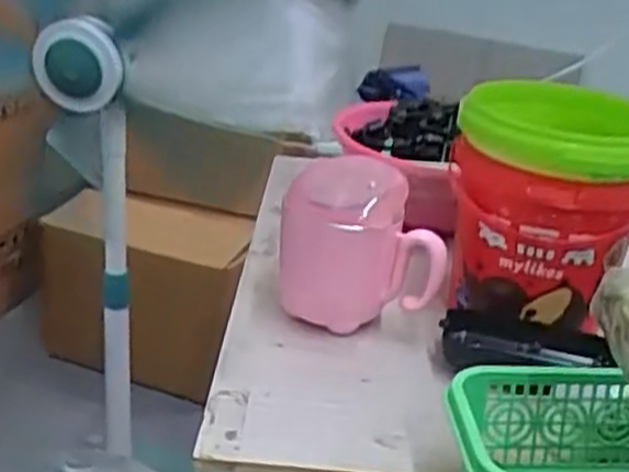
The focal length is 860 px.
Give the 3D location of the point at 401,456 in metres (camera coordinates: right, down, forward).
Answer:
(0.047, 0.118, 0.461)

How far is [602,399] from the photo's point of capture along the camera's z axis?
43.8cm

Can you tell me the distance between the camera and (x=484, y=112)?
0.543 m

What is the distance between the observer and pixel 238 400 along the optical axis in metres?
0.489

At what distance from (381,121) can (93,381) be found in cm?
116.2

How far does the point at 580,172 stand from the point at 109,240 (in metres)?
0.879

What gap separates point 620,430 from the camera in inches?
17.50

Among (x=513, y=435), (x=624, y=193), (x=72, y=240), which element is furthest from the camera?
(x=72, y=240)

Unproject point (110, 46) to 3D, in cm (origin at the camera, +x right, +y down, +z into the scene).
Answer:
(-23.4, -21.8, 99.8)

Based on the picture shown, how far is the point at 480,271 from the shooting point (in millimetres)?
543

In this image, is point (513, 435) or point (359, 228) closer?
point (513, 435)

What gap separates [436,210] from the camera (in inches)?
26.14

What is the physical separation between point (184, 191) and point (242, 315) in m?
1.160

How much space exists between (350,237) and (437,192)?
0.158m

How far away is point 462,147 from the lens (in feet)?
1.800

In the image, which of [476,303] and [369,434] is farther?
[476,303]

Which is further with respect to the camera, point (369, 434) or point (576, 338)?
point (576, 338)

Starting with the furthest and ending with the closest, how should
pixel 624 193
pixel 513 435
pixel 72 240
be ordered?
1. pixel 72 240
2. pixel 624 193
3. pixel 513 435

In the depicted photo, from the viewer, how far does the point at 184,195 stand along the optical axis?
1.741 metres

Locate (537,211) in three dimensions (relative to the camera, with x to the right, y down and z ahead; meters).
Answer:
(0.134, -0.015, 0.513)

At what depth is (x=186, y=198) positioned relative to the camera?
5.729ft

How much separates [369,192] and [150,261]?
1119mm

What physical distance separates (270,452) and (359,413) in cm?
6.5
